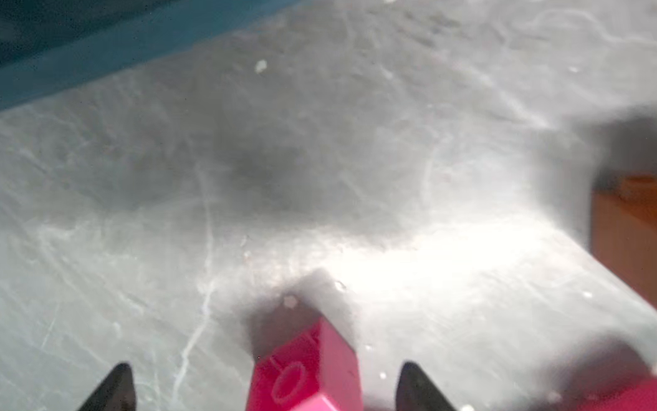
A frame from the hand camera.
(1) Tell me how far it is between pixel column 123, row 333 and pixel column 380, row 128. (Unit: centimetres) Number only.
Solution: 11.4
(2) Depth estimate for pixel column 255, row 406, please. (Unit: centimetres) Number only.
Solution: 13.1
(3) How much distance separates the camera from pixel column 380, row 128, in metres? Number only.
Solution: 0.124
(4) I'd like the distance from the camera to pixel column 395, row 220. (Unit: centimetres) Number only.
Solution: 13.5
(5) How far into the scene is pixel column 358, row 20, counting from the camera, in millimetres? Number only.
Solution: 114
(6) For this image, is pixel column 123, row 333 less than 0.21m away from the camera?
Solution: Yes
